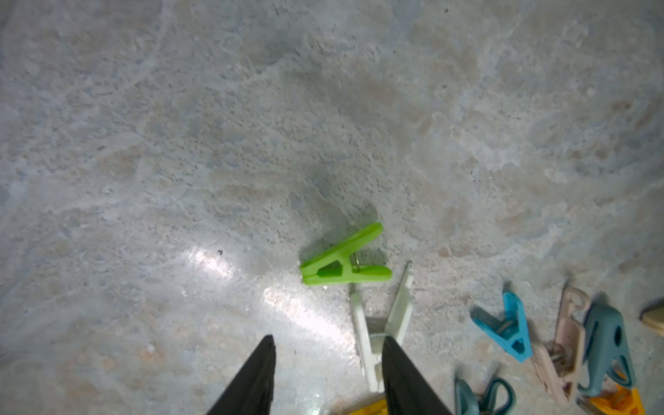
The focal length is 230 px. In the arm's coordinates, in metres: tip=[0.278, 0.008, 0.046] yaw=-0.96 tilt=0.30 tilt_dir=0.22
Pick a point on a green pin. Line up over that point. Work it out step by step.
Green pin: pixel (341, 259)
Going straight down, the gripper lands at: (320, 291)
Gap right in the picture ≈ 0.010 m
Gap up in the picture ≈ 0.022 m
Picture right, in the arm's axes = (cos(yaw), sin(yaw)) = (cos(-0.96), sin(-0.96)) = (0.574, -0.819)
Picture up, in the arm's axes = (-sin(yaw), cos(yaw)) = (0.819, 0.574)
Move = gap right * picture right + gap up * picture up = 0.010 * (0.574, -0.819) + 0.022 * (0.819, 0.574) = (0.024, 0.004) m
Target = tip + move = (0.278, 0.008) + (0.024, 0.004) = (0.302, 0.012) m
Distance to move = sqrt(0.024^2 + 0.004^2) = 0.024 m
Lined up before moving (within 0.02 m)? 0.024 >= 0.02, so no
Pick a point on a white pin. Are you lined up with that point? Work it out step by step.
White pin: pixel (400, 312)
Going straight down, the gripper lands at: (320, 291)
Gap right in the picture ≈ 0.045 m
Gap up in the picture ≈ -0.011 m
Picture right, in the arm's axes = (cos(yaw), sin(yaw)) = (cos(-0.96), sin(-0.96)) = (0.574, -0.819)
Picture up, in the arm's axes = (-sin(yaw), cos(yaw)) = (0.819, 0.574)
Move = gap right * picture right + gap up * picture up = 0.045 * (0.574, -0.819) + (-0.011) * (0.819, 0.574) = (0.017, -0.043) m
Target = tip + move = (0.278, 0.008) + (0.017, -0.043) = (0.295, -0.035) m
Distance to move = sqrt(0.017^2 + (-0.043)^2) = 0.046 m
Lined up (within 0.02 m)? 0.046 >= 0.02, so no
